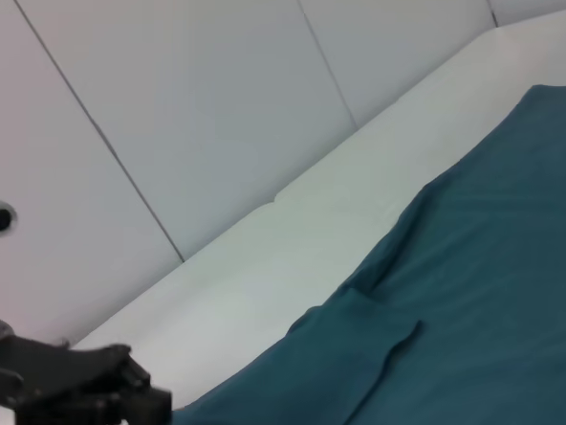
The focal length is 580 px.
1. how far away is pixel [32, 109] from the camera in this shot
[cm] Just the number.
75.9
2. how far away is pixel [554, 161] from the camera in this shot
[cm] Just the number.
57.0
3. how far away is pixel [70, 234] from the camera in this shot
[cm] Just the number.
80.1
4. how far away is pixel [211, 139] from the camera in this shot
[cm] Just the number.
88.4
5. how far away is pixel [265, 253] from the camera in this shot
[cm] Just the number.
74.1
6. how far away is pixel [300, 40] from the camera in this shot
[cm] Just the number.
93.7
